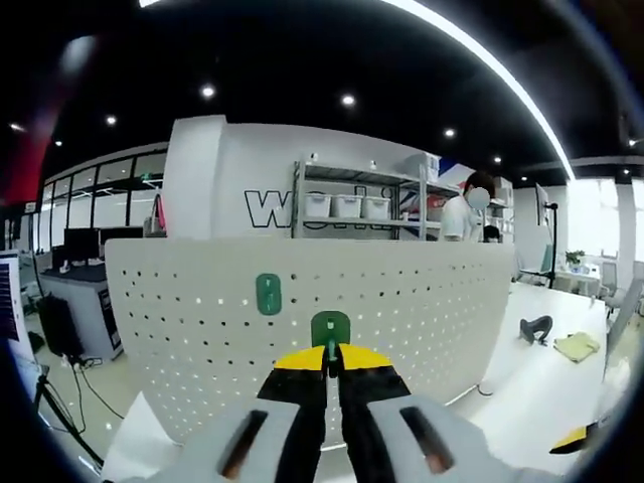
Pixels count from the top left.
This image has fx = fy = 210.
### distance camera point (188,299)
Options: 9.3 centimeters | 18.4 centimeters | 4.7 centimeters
18.4 centimeters

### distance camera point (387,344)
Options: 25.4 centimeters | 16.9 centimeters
25.4 centimeters

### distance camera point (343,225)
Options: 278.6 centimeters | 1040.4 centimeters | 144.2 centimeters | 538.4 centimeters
278.6 centimeters

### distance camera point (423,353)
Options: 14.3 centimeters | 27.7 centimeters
27.7 centimeters

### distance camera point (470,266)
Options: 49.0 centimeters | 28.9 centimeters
28.9 centimeters

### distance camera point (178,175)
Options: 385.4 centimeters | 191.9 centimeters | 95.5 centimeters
191.9 centimeters

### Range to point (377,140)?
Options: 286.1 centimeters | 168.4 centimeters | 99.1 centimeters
286.1 centimeters

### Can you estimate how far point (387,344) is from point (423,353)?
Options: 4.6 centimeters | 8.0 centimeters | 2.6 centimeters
8.0 centimeters

